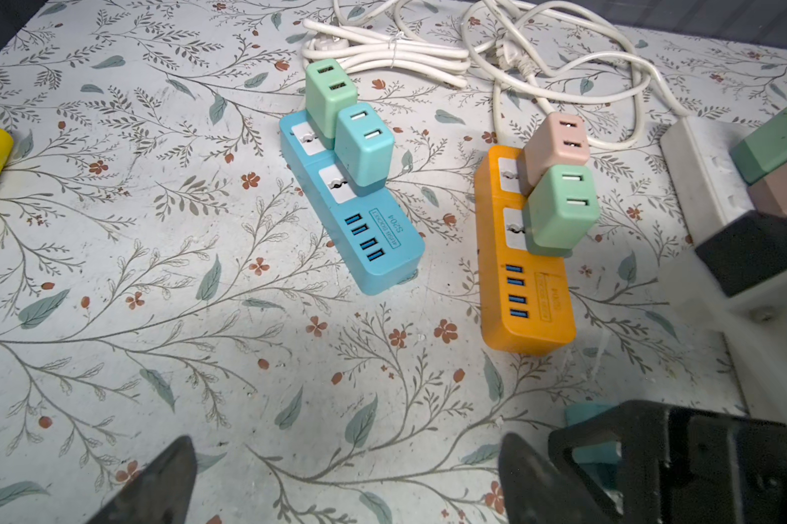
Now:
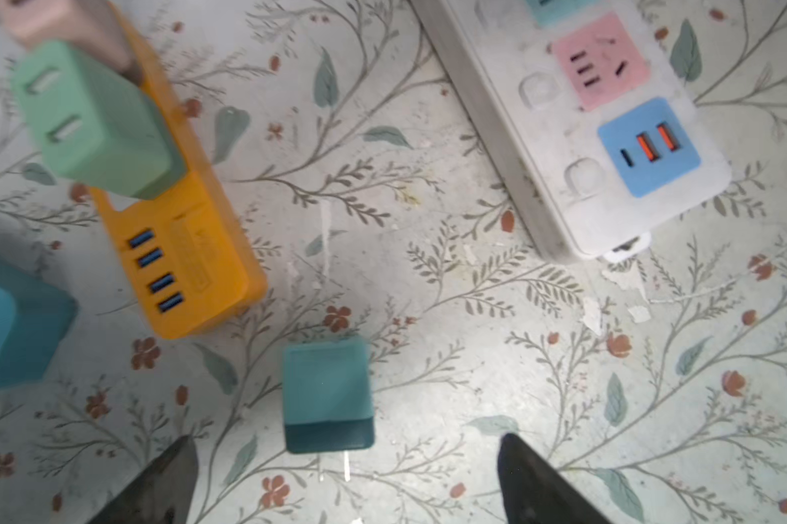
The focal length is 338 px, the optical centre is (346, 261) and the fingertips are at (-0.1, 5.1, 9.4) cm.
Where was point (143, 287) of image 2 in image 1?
[505, 294]
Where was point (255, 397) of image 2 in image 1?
[510, 416]
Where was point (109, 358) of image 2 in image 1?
[421, 317]
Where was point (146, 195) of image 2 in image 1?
[536, 250]
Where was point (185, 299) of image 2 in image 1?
[528, 318]
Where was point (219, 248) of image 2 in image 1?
[564, 306]
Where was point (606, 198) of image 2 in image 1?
out of view
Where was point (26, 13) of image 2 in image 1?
[571, 150]
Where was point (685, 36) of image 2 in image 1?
out of view
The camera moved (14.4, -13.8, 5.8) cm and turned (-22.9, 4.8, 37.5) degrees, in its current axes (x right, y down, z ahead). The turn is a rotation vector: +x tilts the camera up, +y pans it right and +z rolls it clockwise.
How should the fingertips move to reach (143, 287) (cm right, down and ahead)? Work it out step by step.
Match in image 1: (505, 294)
Lens distortion: small
With the camera's turn undone = (505, 294) rotated by (22.9, -4.8, -37.5) degrees = (429, 62)
Parallax in x = 429 - 143 = 286 px
Pixels from centre = 429 - 346 = 83 px
Depth = (focal length * move right - pixels from centre * move ahead) / parallax = (338 * 14.4 - 83 * 5.8) / 286 = (4867.2 - 481.4) / 286 = 4385.8 / 286 = 15.3 cm
Right of the camera = (x - centre x) * depth / focal length = (143 - 346) * 15.3 / 338 = -9.2 cm
Down from the camera = (y - centre y) * depth / focal length = (287 - 261) * 15.3 / 338 = 1.2 cm
Offset = (right, down, depth) - fingertips = (-9.2, 1.2, 15.3) - (-0.1, 5.1, 9.4) = (-9.1, -3.9, 5.9) cm
Between the fingers? no
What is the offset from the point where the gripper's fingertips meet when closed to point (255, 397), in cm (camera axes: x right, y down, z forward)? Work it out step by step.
Match in image 1: (510, 416)
Lens distortion: small
With the camera's turn undone = (510, 416) rotated by (22.9, -4.8, -37.5) degrees = (487, 167)
Parallax in x = 487 - 255 = 232 px
Pixels from centre = 487 - 346 = 141 px
Depth = (focal length * move right - pixels from centre * move ahead) / parallax = (338 * 14.4 - 141 * 5.8) / 232 = (4867.2 - 817.8) / 232 = 4049.4 / 232 = 17.5 cm
Right of the camera: about -4.7 cm
Down from the camera: about 6.6 cm
Offset = (right, down, depth) - fingertips = (-4.7, 6.6, 17.5) - (-0.1, 5.1, 9.4) = (-4.6, 1.5, 8.1) cm
Between the fingers? no
